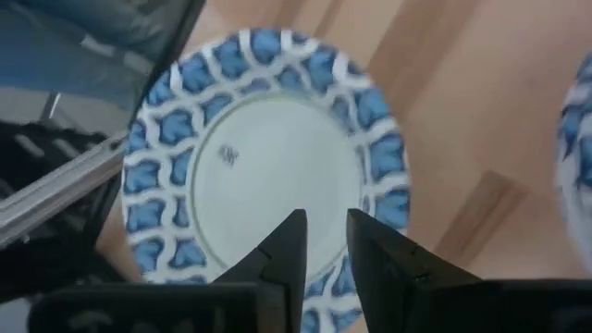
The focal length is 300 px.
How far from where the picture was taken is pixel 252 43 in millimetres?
169

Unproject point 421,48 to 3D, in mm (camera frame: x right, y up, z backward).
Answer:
(74, 71, -177)

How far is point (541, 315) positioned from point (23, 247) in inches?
12.23

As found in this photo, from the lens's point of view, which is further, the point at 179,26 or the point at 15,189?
the point at 15,189

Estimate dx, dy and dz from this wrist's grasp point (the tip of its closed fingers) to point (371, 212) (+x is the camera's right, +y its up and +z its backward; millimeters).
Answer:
(27, -4, -41)

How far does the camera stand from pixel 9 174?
0.979 feet

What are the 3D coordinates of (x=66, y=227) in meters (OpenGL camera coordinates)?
(-0.207, -0.053, -0.266)

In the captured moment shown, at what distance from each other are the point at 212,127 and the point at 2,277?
0.181 m

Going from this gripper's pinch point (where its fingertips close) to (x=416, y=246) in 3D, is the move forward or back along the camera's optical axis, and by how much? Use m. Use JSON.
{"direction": "back", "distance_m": 0.035}

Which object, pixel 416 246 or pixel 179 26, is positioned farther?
pixel 179 26

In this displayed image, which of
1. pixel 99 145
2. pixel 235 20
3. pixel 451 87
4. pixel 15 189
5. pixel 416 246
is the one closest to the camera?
pixel 416 246

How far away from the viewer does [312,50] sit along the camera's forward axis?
156 mm

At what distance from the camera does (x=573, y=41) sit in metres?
0.151

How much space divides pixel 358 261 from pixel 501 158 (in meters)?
0.118

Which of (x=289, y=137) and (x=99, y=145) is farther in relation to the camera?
(x=99, y=145)

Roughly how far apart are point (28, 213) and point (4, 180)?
0.128 metres

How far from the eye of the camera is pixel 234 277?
0.195 feet

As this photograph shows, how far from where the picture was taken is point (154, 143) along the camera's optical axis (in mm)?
202

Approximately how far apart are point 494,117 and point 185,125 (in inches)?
7.54

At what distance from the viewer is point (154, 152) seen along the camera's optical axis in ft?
0.667

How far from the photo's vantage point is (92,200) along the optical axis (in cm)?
26.7

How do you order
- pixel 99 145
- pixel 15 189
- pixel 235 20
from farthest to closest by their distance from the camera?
1. pixel 15 189
2. pixel 99 145
3. pixel 235 20

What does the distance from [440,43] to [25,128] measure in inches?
17.85

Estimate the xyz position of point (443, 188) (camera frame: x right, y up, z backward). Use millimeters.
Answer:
(84, -12, -170)

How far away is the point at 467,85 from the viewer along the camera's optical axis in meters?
0.168

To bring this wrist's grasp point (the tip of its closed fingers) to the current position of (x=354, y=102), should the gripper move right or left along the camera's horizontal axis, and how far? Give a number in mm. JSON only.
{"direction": "right", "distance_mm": 18}

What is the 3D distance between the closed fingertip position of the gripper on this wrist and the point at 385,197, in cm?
4.4
